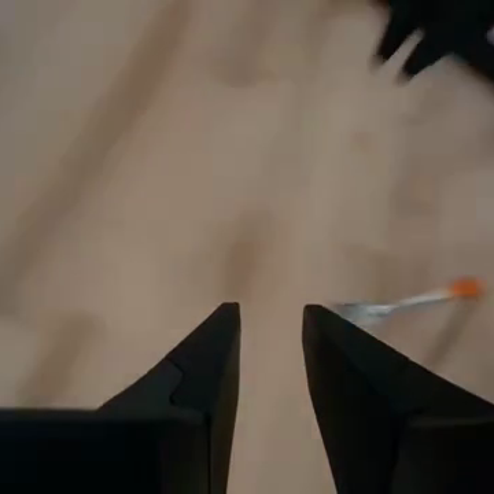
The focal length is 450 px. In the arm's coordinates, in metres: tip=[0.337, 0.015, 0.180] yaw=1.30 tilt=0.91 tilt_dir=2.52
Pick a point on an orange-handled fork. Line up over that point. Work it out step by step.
Orange-handled fork: pixel (415, 298)
Going straight down, the gripper lands at: (129, 421)
Gap right in the picture ≈ 0.238 m
Gap up in the picture ≈ 0.113 m
Picture right, in the arm's axes = (cos(yaw), sin(yaw)) = (cos(1.30), sin(1.30)) = (0.267, 0.964)
Picture up, in the arm's axes = (-sin(yaw), cos(yaw)) = (-0.964, 0.267)
Move = gap right · picture right + gap up · picture up = 0.238 · (0.267, 0.964) + 0.113 · (-0.964, 0.267) = (-0.045, 0.260) m
New position = tip + move = (0.337, 0.015) + (-0.045, 0.260) = (0.292, 0.275) m
Distance to move = √((-0.045)² + 0.260²) = 0.264 m
Already lined up (within 0.02 m)? 0.264 ≥ 0.02, so no
